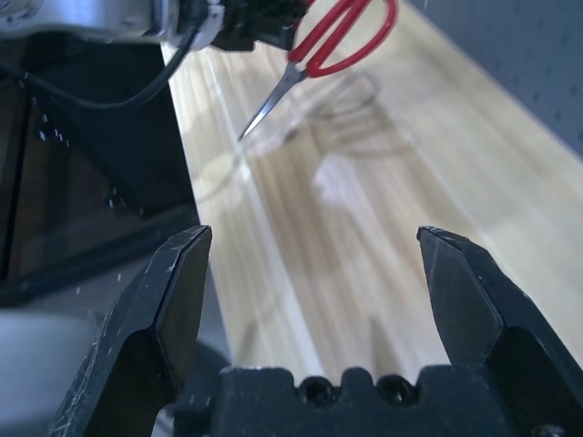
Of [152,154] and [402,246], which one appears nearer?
[402,246]

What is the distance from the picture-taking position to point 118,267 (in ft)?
3.309

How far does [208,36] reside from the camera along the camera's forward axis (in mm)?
248

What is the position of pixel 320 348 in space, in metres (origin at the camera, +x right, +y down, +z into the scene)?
(0.020, 0.083, 0.227)

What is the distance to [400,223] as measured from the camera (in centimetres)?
26.6

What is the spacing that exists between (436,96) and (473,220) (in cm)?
13.4

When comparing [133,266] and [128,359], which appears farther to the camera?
[133,266]

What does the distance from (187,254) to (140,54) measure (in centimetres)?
72.3

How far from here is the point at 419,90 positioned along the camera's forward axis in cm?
33.9

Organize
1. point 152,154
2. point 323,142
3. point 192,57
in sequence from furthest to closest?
point 152,154 > point 192,57 > point 323,142

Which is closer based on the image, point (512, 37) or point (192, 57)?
point (512, 37)

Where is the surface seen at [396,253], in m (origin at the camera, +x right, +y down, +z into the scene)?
(0.076, 0.026, 0.254)

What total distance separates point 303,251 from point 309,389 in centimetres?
20.8

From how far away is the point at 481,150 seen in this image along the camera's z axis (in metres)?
0.290

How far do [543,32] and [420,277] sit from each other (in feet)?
0.658

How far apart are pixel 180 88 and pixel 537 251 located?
1.194 ft

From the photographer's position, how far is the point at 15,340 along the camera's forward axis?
0.877 ft

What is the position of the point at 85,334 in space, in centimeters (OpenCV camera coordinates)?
(-16.9, 9.8, 29.8)

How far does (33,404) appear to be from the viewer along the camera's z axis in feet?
0.842

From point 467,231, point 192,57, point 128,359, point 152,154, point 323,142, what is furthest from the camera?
point 152,154

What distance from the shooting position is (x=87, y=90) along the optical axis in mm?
711

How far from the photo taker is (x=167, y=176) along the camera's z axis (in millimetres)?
953
